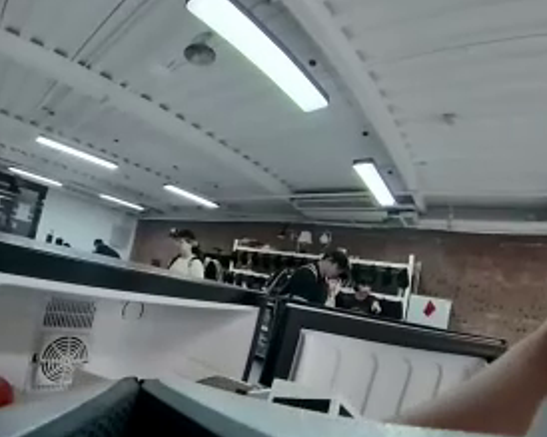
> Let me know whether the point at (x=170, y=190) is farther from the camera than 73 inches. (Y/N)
Y
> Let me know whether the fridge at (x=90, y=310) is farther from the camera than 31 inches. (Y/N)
N
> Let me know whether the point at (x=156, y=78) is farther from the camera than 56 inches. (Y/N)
Y
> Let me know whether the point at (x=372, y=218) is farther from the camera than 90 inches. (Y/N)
Y
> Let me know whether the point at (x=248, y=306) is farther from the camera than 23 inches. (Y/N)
N
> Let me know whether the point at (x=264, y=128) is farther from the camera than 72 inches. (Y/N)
Y
